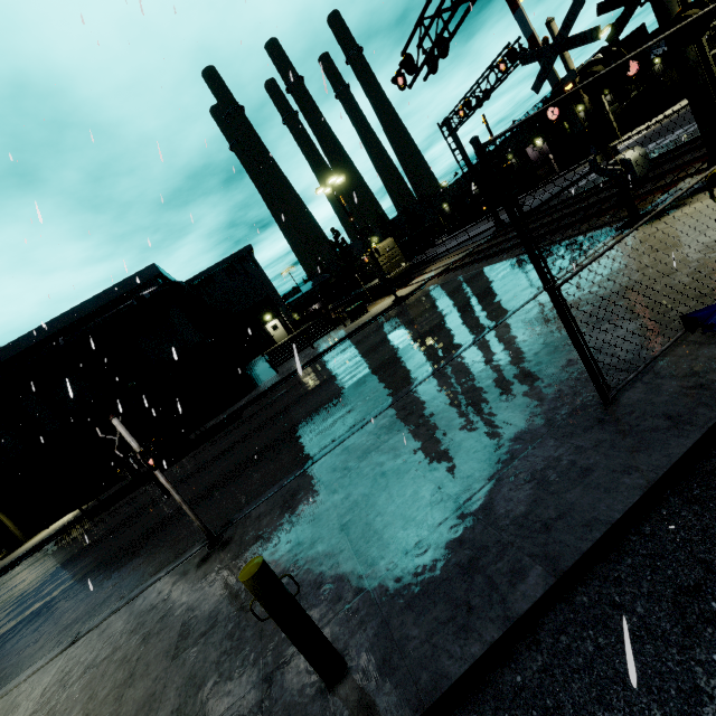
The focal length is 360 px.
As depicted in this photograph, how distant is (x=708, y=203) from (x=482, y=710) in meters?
10.0

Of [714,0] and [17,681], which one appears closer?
[17,681]

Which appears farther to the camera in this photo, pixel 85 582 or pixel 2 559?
pixel 2 559

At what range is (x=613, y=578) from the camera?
2549mm

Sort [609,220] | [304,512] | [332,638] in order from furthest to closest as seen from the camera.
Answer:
1. [609,220]
2. [304,512]
3. [332,638]

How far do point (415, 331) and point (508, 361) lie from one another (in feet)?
25.3

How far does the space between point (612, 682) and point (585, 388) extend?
304 centimetres

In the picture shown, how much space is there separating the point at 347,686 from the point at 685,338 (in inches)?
196

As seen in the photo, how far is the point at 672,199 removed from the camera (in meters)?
4.08

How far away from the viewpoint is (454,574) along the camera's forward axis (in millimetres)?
3135

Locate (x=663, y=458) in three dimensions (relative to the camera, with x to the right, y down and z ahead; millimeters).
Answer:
(2547, 834, 2980)

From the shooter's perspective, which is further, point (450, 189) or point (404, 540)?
point (450, 189)

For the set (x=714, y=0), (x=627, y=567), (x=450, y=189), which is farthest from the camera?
(x=450, y=189)

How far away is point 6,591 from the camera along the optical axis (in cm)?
1458

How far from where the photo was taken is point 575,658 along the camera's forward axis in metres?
2.28

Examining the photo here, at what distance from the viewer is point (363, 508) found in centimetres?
482

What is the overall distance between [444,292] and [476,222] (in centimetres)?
4880

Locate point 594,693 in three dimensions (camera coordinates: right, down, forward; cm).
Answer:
(138, 196, 209)

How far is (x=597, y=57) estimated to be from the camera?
301 inches

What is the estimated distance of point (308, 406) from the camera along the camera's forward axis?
13.0 m

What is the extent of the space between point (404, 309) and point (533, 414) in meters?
16.6

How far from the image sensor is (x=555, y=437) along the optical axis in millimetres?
3922

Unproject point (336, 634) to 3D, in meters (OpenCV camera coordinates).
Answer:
(-0.20, 2.54, 3.28)
